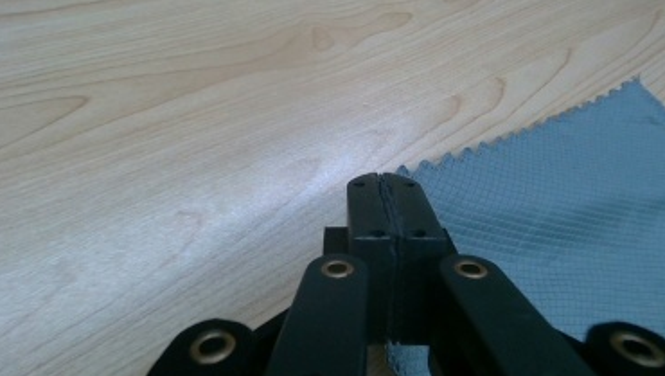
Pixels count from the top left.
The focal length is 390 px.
[request] Which has the larger depth value, the point at (619, 8) or the cloth @ (592, 211)?
[reply] the point at (619, 8)
[request] Which has the larger depth value, the point at (162, 40) or the point at (461, 326)?
[reply] the point at (162, 40)
[request] Which has the larger depth value, the point at (47, 306) or the point at (486, 256)?
[reply] the point at (486, 256)
[request] Which has the larger depth value, the point at (416, 76) or the point at (133, 143)?
[reply] the point at (416, 76)
[request] I want to know how far the cloth @ (592, 211) is from the point at (162, 40). (Unit: centimeters)
[reply] 20.7 cm
[request] What's the distance between the point at (47, 306) and the point at (619, 8)? (Unit: centimeters)
[reply] 36.0 cm
